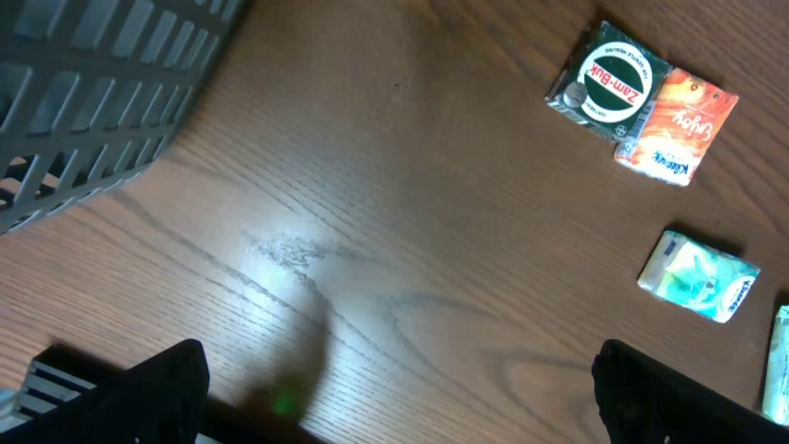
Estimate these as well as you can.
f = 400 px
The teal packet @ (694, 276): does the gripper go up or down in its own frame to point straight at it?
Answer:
down
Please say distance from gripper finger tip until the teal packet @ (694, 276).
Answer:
roughly 32.7 centimetres
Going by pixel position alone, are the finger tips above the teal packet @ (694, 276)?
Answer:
no
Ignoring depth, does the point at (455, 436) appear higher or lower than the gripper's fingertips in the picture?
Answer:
lower
